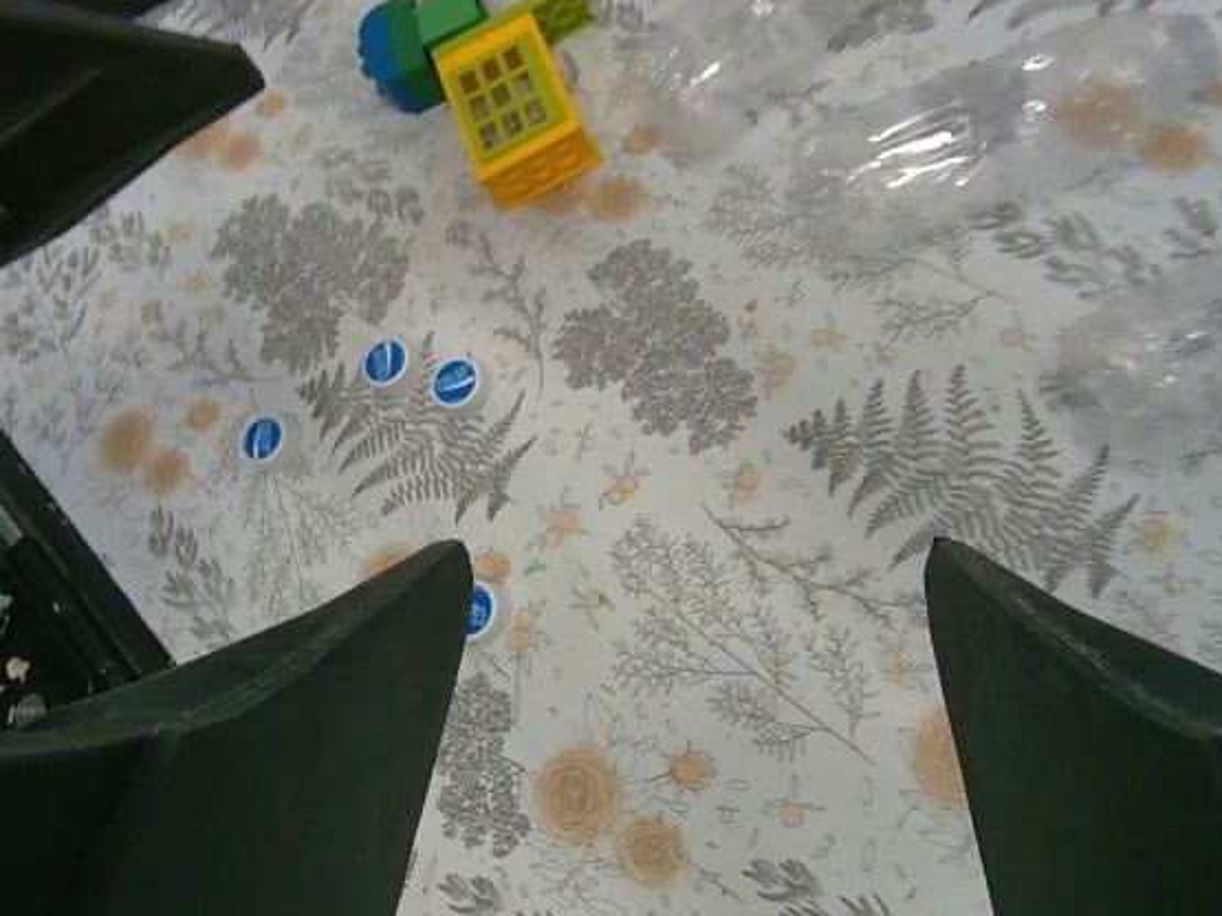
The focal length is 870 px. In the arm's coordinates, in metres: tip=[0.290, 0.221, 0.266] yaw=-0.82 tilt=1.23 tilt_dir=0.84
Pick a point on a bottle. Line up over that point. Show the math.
Bottle: at (1020, 126)
Where the gripper would land: (844, 686)
Gap right in the picture: about 0.103 m
Gap up in the picture: about 0.269 m
Picture right, in the arm's axes = (cos(yaw), sin(yaw)) = (cos(-0.82), sin(-0.82)) = (0.682, -0.731)
Picture up, in the arm's axes = (-sin(yaw), cos(yaw)) = (0.731, 0.682)
Move = gap right * picture right + gap up * picture up = 0.103 * (0.682, -0.731) + 0.269 * (0.731, 0.682) = (0.267, 0.108) m
Goal = tip + move = (0.290, 0.221) + (0.267, 0.108) = (0.557, 0.329) m
Length of the move = sqrt(0.267^2 + 0.108^2) = 0.288 m
Lined up before moving (within 0.02 m)? 0.288 >= 0.02, so no
